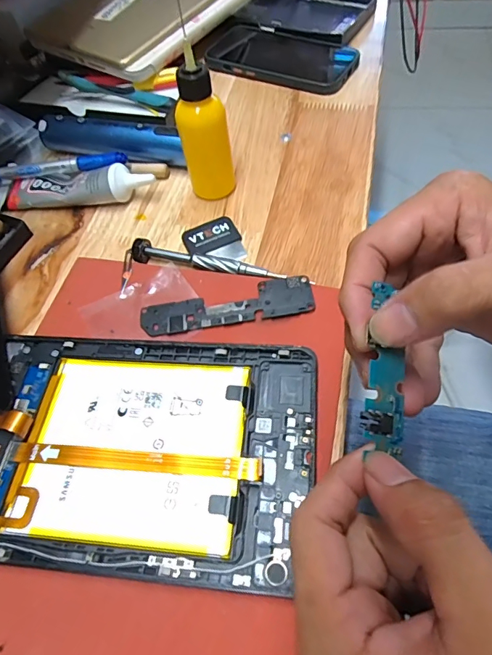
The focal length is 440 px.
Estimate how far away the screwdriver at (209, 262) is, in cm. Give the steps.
Opposite edges: (131, 247), (285, 278)
True span across the view ≈ 10.8 cm
Apparent span = √((285 − 131)² + (278 − 247)²) = 157 px
Distance from the camera = focal length × true span ÷ apparent span = 440 × 10.8 ÷ 157 = 30.3 cm
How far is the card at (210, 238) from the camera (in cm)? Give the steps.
Opposite edges: (181, 238), (242, 238)
True span across the view ≈ 4.4 cm
Apparent span = 242 − 181 = 61 px
Distance from the camera = focal length × true span ÷ apparent span = 440 × 4.4 ÷ 61 = 31.7 cm
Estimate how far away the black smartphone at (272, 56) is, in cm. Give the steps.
Opposite edges: (211, 45), (352, 74)
True span across the view ≈ 14.4 cm
Apparent span = √((352 − 211)² + (74 − 45)²) = 144 px
Distance from the camera = focal length × true span ÷ apparent span = 440 × 14.4 ÷ 144 = 44.0 cm
